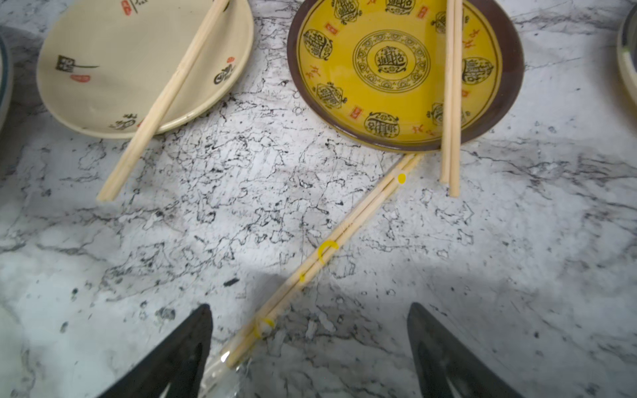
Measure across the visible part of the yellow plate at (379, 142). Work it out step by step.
Real size: about 14.6 cm
Opposite edges: (292, 79), (523, 79)
Size in pixels = 523 - 292 = 231 px
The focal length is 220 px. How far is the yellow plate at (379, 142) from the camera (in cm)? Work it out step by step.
Depth = focal length * real size / size in pixels = 220 * 14.6 / 231 = 13.9 cm
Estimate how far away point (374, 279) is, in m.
0.124
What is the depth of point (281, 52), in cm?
18.0
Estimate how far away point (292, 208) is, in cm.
13.9
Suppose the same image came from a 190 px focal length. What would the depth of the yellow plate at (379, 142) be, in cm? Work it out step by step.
Depth = focal length * real size / size in pixels = 190 * 14.6 / 231 = 12.0 cm
